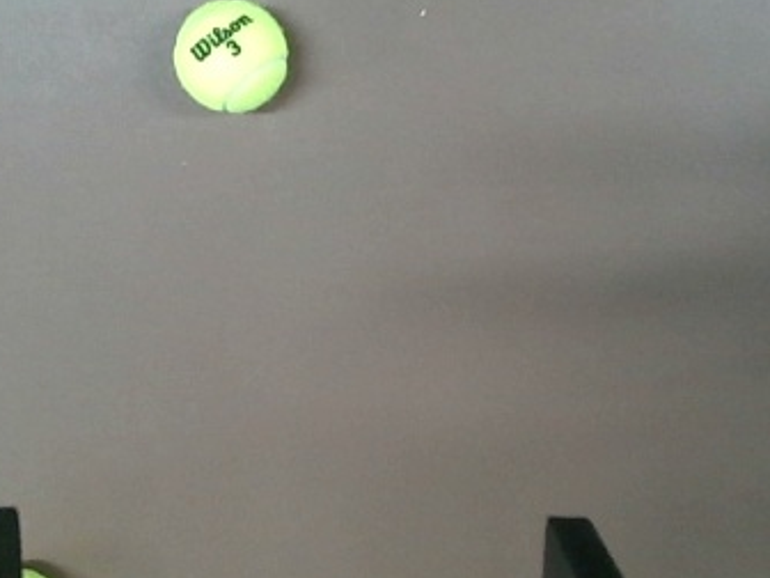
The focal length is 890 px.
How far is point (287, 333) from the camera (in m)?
0.609
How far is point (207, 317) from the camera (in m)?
0.608
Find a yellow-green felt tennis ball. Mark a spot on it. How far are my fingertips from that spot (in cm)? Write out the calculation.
Where the fingertips would meet: pixel (283, 566), depth ~ 16.4 cm
Yellow-green felt tennis ball: pixel (232, 42), depth ~ 51.4 cm
Forward = object depth - fingertip depth = 51.4 - 16.4 = 35.0 cm
Right of the fingertips ~ -5.1 cm
Down from the fingertips ~ -17.1 cm
Straight-line distance = sqrt(forward**2 + right**2 + down**2) = sqrt(35.0**2 + (-5.1)**2 + (-17.1)**2) = 39.3 cm
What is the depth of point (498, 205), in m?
0.590
